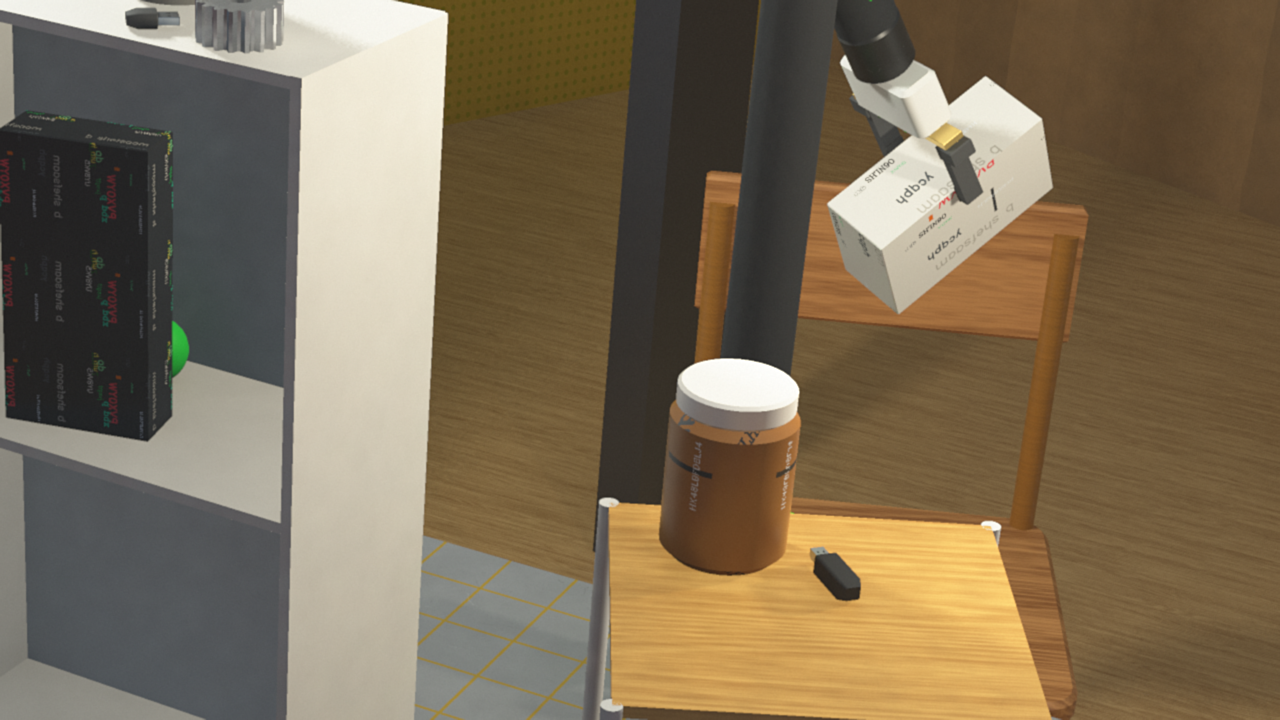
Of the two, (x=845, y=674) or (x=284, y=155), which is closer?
(x=845, y=674)

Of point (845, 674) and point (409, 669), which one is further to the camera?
point (409, 669)

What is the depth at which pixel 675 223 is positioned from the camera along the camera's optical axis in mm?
3531

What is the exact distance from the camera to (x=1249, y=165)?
17.400 feet

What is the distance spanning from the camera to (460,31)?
5.398 metres

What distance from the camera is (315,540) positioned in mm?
1459

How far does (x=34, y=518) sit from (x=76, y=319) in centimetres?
28.9

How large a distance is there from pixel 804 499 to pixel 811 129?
130.6 centimetres

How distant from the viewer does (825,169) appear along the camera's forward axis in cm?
539.2

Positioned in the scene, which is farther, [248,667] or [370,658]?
[248,667]

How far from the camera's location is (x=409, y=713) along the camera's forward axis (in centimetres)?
163.7

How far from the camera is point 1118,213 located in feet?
17.321

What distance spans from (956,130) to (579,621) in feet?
1.543

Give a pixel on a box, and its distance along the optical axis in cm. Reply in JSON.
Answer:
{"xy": [922, 207], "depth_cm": 193.8}

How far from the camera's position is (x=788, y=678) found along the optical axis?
127.8cm

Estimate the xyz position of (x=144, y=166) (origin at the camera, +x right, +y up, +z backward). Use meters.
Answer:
(-0.285, 0.111, -1.441)

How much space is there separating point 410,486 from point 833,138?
4.113 m

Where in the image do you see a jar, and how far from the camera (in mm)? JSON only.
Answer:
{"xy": [730, 467], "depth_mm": 1339}

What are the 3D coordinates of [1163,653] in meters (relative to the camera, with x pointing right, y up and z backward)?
(0.749, -0.420, -3.579)
